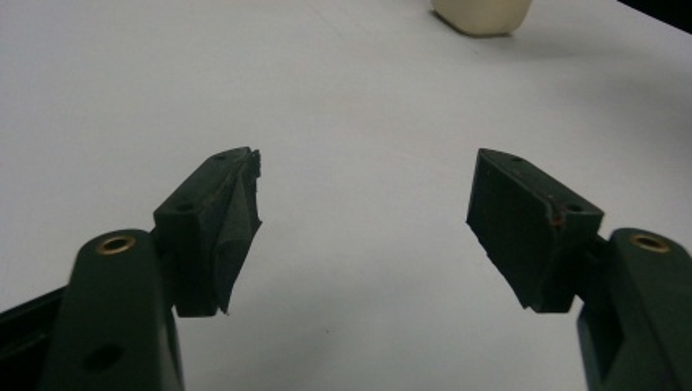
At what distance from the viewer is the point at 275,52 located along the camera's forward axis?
0.879 feet

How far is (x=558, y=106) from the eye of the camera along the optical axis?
283 millimetres

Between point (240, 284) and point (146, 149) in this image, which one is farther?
point (146, 149)

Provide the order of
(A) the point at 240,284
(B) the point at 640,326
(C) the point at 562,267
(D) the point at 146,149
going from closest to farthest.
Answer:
1. (B) the point at 640,326
2. (C) the point at 562,267
3. (A) the point at 240,284
4. (D) the point at 146,149

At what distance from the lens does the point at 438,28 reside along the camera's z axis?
1.169 ft

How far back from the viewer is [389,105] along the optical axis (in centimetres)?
24.3

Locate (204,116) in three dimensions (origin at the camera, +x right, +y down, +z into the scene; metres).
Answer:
(-0.080, -0.045, 0.203)

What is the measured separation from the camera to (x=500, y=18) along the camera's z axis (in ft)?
1.122

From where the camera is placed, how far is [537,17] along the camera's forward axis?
0.440m

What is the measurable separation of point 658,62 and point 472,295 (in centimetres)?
42.9

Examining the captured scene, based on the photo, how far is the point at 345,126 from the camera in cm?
21.8

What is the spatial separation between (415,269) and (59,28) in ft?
0.936

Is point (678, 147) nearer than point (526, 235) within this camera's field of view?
No

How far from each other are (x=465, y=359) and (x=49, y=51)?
0.292m

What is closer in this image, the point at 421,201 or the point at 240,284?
the point at 240,284

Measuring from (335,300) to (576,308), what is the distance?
0.346ft

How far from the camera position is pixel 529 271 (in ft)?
0.270

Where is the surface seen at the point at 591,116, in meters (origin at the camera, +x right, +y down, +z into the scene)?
(0.198, -0.063, 0.281)

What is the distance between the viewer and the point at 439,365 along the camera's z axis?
12.8 cm

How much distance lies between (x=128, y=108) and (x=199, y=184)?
0.151 meters

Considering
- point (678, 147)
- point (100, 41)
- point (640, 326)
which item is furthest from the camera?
point (678, 147)

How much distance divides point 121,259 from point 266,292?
76 mm

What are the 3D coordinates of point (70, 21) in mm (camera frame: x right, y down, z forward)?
(-196, -124, 251)
